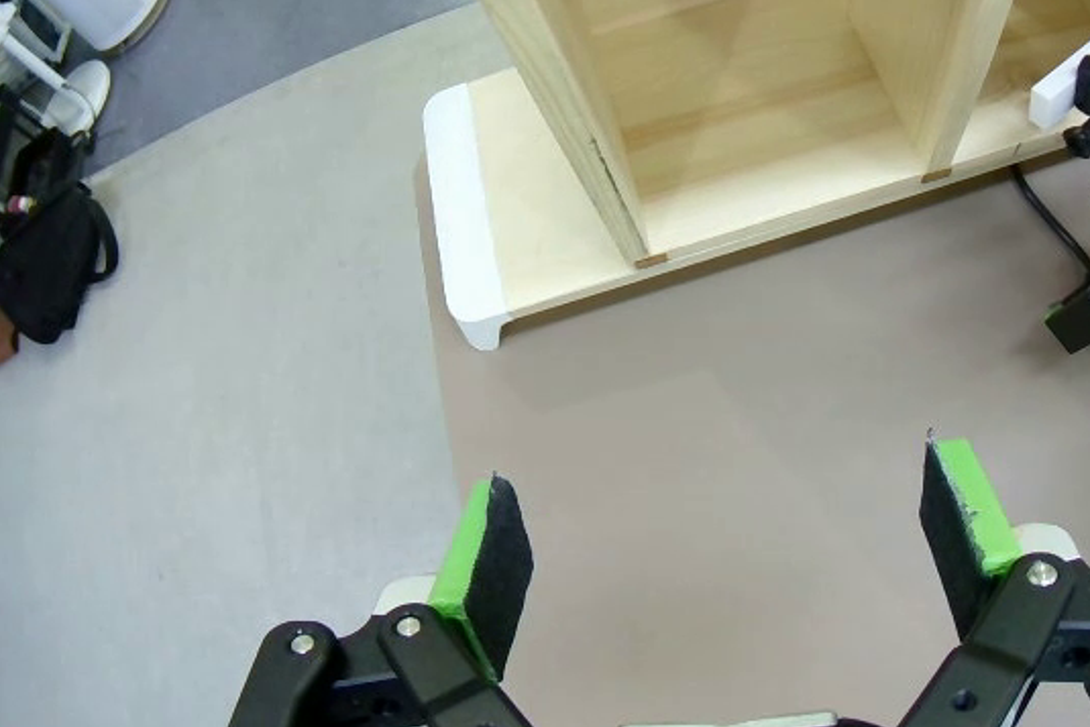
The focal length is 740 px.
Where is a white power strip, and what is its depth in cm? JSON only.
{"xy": [1060, 82], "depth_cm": 34.5}
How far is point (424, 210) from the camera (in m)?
0.562
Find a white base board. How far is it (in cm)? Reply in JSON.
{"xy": [459, 227], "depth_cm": 50.4}
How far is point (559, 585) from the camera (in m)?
0.458
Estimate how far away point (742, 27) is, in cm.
50.2
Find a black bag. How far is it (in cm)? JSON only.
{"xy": [47, 257], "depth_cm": 68.9}
